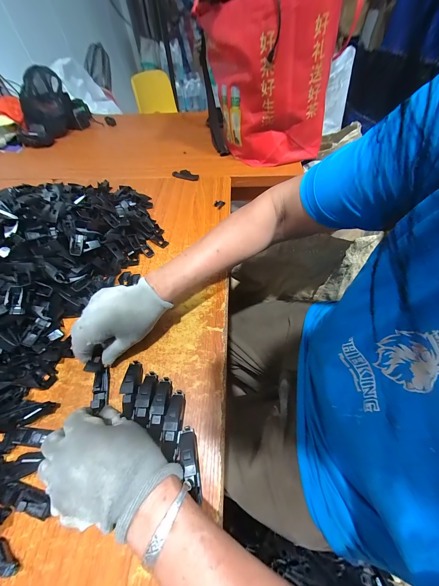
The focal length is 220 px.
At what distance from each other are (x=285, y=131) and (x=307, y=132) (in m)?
0.060

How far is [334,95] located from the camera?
90.1 centimetres

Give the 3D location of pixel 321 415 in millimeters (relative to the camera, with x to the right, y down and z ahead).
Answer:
(150, 181, 323)

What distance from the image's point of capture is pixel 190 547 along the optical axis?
178mm

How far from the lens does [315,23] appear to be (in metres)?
0.431

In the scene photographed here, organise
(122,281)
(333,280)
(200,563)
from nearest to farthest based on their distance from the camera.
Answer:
(200,563)
(122,281)
(333,280)

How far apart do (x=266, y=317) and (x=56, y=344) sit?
0.389m

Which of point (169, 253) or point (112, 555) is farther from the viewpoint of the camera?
point (169, 253)

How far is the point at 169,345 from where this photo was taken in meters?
0.341

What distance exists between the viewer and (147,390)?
28.6 cm

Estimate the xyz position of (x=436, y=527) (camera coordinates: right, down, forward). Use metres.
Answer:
(0.155, 0.167, 0.156)

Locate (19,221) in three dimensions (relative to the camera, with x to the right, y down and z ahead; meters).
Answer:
(-0.326, -0.116, 0.356)

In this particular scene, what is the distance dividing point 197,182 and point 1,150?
2.339ft

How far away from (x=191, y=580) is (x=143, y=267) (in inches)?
15.73

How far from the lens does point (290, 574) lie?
1.500 ft

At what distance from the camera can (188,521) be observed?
0.613 feet

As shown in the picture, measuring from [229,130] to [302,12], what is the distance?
0.267m

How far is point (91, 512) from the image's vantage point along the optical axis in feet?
0.636

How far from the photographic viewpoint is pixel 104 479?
0.198 metres

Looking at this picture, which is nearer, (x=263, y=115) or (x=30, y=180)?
(x=263, y=115)

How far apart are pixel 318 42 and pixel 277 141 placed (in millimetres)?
181

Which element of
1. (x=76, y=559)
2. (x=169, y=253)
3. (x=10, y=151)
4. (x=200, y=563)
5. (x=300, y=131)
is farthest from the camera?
(x=10, y=151)

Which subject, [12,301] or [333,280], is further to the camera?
[333,280]
